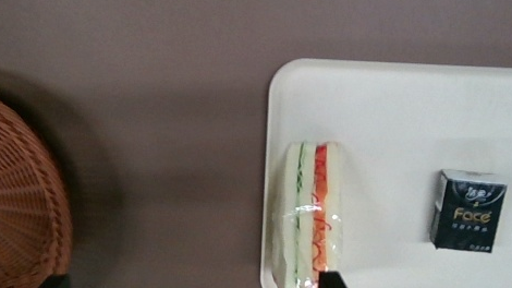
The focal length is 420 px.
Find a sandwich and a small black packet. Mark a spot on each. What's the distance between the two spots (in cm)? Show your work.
Sandwich: at (306, 222), depth: about 39.3 cm
Small black packet: at (467, 210), depth: about 39.0 cm
Difference in the image plane: about 15.0 cm
Depth difference = 39.3 - 39.0 = 0.3 cm
Straight-line distance = sqrt(difference in the image plane^2 + depth difference^2) = sqrt(15.0^2 + 0.3^2) = 15.0 cm
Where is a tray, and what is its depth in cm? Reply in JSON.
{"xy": [509, 104], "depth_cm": 39.0}
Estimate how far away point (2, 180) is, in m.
0.448
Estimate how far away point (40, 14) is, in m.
0.416
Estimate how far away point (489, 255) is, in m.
0.429
